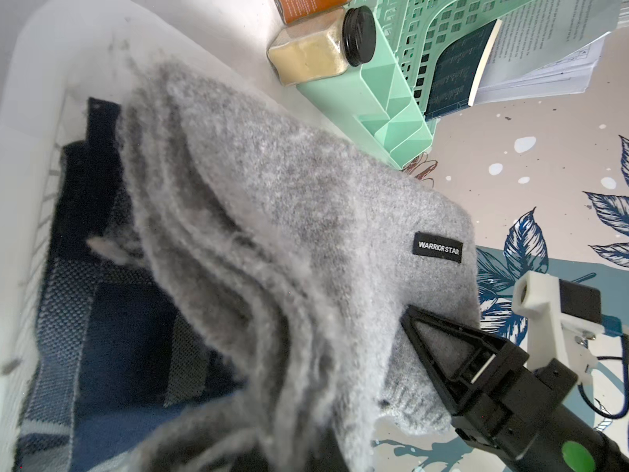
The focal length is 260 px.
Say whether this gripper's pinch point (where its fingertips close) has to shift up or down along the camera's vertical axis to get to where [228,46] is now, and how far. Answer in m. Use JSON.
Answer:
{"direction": "up", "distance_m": 0.219}

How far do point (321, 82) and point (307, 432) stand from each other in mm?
310

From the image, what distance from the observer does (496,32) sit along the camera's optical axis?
42.1cm

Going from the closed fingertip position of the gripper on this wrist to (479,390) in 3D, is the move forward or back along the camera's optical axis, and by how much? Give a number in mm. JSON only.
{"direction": "forward", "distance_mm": 95}

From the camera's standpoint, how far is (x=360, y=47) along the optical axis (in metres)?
0.24

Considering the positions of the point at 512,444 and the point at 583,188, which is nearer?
the point at 512,444

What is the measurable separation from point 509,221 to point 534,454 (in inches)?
19.38

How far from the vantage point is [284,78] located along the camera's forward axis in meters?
0.30

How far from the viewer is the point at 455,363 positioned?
0.21 m

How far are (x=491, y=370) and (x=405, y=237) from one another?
0.10 metres

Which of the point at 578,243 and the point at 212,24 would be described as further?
the point at 578,243

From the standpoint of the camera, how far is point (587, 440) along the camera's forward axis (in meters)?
0.17

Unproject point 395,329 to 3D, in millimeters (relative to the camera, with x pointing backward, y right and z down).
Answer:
(-218, 62, 69)

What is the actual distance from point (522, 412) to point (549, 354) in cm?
5.6

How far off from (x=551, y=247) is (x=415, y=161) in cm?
30.3

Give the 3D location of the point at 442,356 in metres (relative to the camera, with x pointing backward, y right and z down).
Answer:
(-0.216, 0.097, 0.087)

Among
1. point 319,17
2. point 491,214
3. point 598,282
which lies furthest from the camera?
point 491,214

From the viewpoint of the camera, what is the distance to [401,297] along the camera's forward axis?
225mm

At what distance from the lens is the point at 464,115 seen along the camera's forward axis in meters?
0.63

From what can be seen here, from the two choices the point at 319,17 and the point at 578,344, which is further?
the point at 319,17

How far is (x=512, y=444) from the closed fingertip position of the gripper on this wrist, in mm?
150

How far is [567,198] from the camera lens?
1.706ft

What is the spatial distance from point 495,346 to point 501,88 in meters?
0.37

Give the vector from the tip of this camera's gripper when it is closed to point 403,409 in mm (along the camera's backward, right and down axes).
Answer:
(-112, 74, 73)

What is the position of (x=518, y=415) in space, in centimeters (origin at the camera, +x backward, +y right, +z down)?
(-16.9, 11.8, 9.8)

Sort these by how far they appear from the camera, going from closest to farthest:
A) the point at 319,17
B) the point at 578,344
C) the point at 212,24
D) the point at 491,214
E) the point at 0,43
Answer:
the point at 0,43
the point at 578,344
the point at 212,24
the point at 319,17
the point at 491,214

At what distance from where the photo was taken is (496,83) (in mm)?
413
